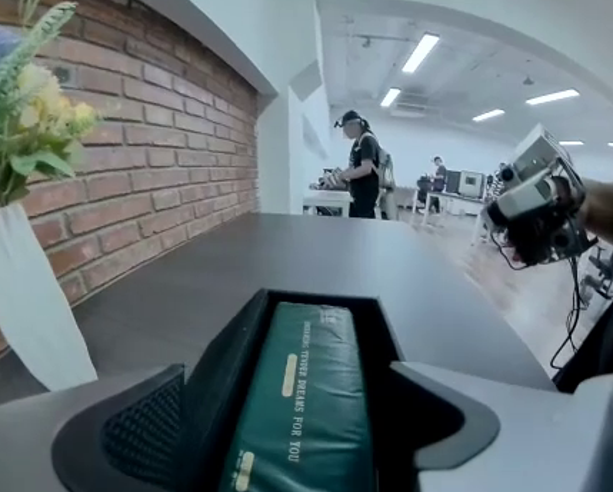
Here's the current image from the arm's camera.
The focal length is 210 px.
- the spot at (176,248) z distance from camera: 58.5cm
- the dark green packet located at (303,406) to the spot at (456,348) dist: 26.8cm
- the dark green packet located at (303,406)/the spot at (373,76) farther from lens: the spot at (373,76)
